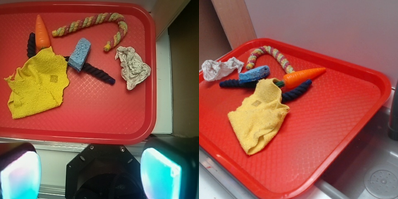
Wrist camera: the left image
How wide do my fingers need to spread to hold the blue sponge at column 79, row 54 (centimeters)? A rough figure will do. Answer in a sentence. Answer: The span of the blue sponge at column 79, row 54 from edge to edge is 3cm.
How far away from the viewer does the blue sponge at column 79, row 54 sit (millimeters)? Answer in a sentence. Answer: Looking through the camera, the blue sponge at column 79, row 54 is about 260mm away.
